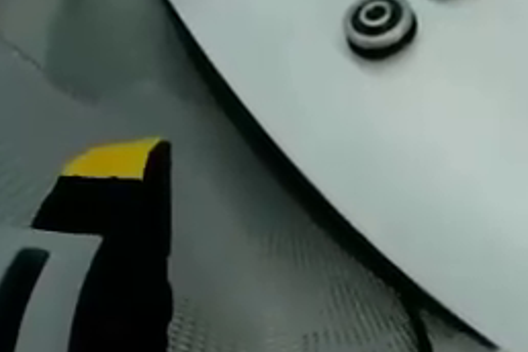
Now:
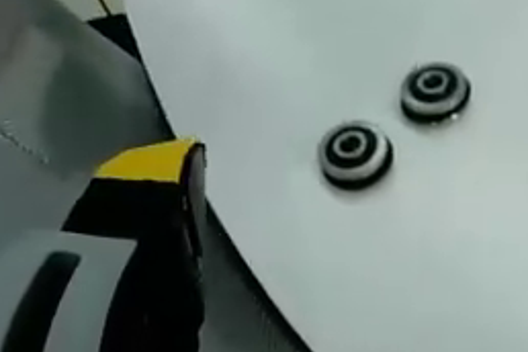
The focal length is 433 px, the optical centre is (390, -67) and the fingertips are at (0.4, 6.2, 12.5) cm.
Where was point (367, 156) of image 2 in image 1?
[391, 24]
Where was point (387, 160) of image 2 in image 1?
[411, 29]
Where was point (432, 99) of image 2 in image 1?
out of view
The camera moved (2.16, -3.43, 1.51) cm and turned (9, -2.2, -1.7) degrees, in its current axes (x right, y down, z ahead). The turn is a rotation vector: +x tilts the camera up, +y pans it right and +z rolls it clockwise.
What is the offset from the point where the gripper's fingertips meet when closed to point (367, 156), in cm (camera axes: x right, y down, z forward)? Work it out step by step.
Match in image 1: (391, 24)
Lens distortion: too large to triangulate
Depth ~ 21.8 cm
Right of the camera ~ -1.3 cm
Down from the camera ~ 12.4 cm
Offset = (right, down, depth) - fingertips = (-1.3, 12.4, 21.8) - (0.4, 6.2, 12.5) = (-1.7, 6.2, 9.3) cm
If I closed now, would that point be between the fingertips? no
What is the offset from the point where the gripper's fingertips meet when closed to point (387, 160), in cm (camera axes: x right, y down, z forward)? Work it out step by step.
Match in image 1: (411, 29)
Lens distortion: too large to triangulate
Depth ~ 22.3 cm
Right of the camera ~ -0.2 cm
Down from the camera ~ 12.9 cm
Offset = (right, down, depth) - fingertips = (-0.2, 12.9, 22.3) - (0.4, 6.2, 12.5) = (-0.6, 6.7, 9.8) cm
If I closed now, would that point be between the fingertips? no
